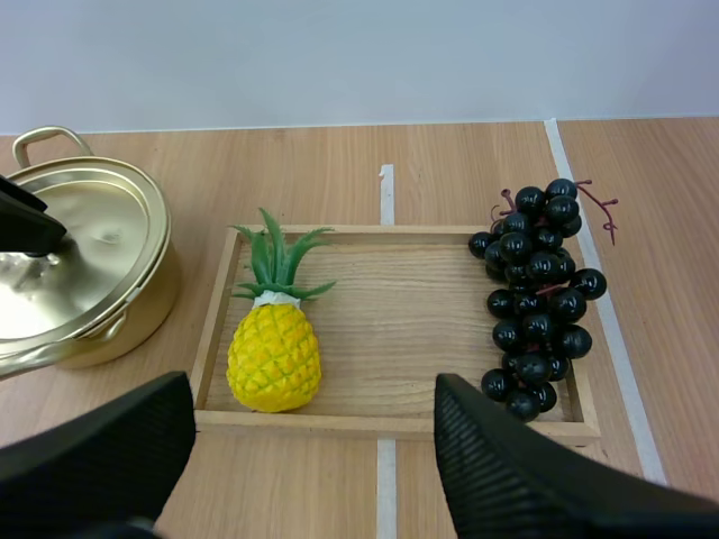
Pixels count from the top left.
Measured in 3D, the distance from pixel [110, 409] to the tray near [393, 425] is 0.206 metres.
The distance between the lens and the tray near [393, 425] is 0.269 metres.
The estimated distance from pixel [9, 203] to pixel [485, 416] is 0.286 metres.
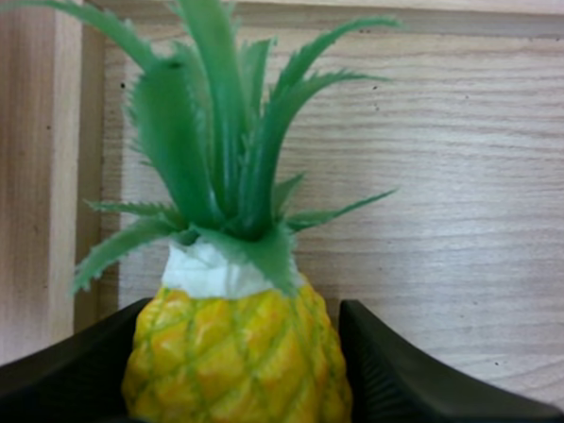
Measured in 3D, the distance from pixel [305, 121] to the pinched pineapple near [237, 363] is 0.085 metres.
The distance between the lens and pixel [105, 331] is 0.090 metres.
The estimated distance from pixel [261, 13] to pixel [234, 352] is 0.105 metres.
